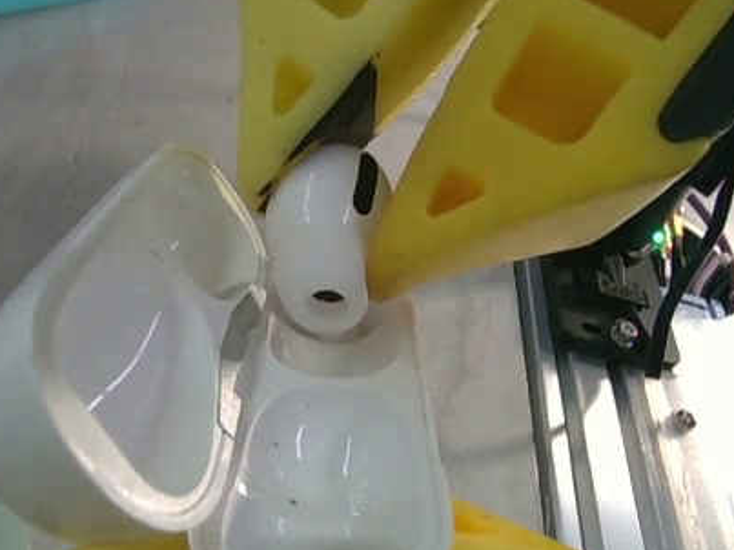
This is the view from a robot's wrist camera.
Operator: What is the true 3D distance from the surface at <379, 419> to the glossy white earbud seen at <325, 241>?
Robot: 2.0 cm
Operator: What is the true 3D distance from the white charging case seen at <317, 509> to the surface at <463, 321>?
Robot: 31.2 cm
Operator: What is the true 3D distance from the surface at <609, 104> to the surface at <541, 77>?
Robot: 0.8 cm
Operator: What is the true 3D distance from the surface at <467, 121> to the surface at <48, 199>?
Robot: 30.9 cm
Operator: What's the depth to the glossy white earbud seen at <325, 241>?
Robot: 7.7 cm
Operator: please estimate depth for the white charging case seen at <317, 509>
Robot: 6.2 cm
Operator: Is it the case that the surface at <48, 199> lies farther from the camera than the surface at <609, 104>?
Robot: Yes
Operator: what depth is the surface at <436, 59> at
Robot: 10.4 cm
